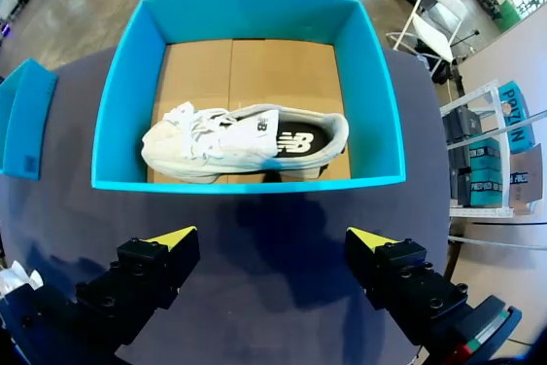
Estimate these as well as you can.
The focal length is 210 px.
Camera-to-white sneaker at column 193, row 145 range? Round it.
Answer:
Close to 9 inches.
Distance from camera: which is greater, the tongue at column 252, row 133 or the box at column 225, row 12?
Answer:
The box sits farther back.
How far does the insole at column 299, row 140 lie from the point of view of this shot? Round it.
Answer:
11 inches, roughly.
